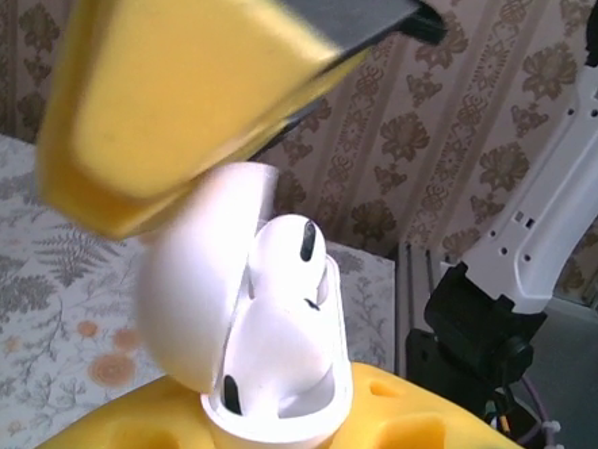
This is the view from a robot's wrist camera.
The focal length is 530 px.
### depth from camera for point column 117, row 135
roughly 0.076 m

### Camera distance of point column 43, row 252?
roughly 0.566 m

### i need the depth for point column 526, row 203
roughly 0.421 m

